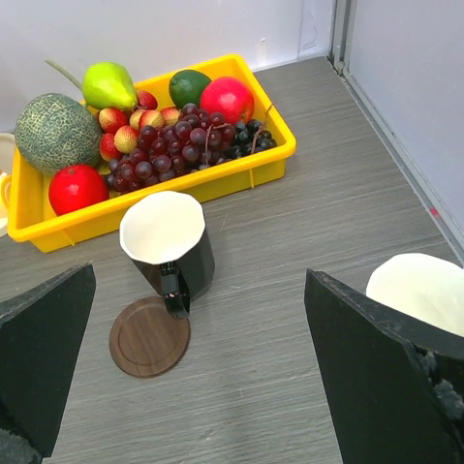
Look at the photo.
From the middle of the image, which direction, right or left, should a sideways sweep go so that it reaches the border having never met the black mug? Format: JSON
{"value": "right"}
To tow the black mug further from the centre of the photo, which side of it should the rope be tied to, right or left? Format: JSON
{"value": "left"}
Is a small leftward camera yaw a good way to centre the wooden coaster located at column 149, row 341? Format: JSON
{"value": "yes"}
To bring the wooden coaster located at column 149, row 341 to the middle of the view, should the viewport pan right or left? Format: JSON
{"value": "left"}
